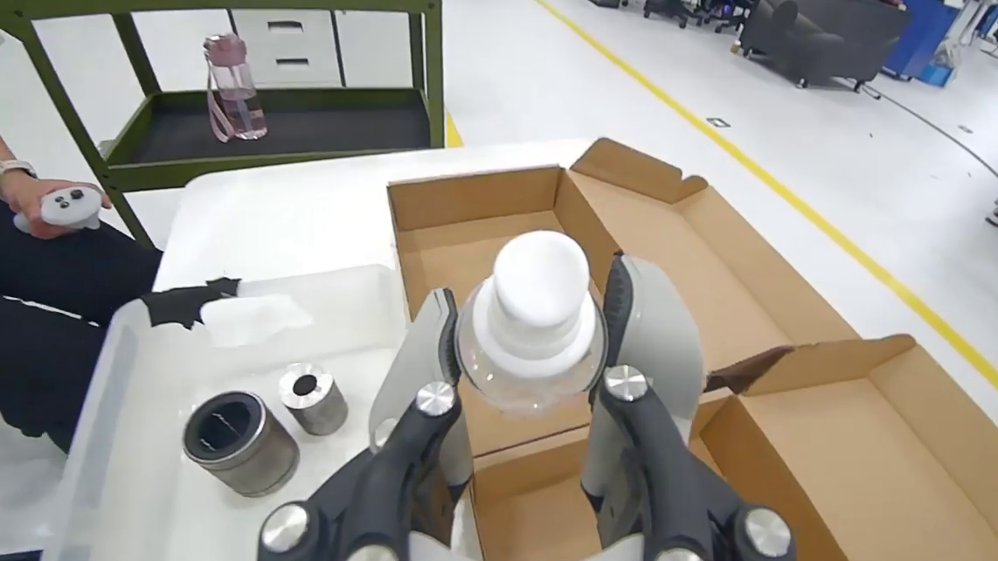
Length of the smaller metal cylinder? 6.2 cm
The large dark-bored metal bushing — how long is it? 8.1 cm
Which has the lower depth value, the smaller metal cylinder or the large dark-bored metal bushing? the large dark-bored metal bushing
Distance, the large dark-bored metal bushing at column 242, row 439 to the smaller metal cylinder at column 312, row 398? 5.2 cm
